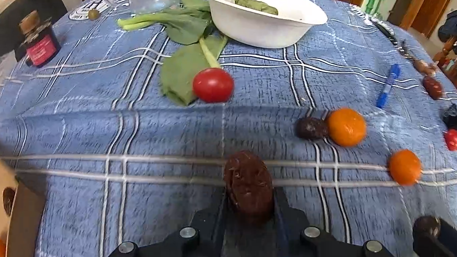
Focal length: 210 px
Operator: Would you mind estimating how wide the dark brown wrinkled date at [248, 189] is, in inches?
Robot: 1.0 in
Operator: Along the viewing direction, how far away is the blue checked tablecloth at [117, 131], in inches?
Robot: 5.6 in
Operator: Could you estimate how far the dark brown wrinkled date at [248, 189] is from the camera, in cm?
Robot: 11.0 cm
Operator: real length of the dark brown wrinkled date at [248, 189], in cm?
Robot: 4.3 cm
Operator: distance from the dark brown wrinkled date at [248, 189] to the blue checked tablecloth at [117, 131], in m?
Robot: 0.116 m
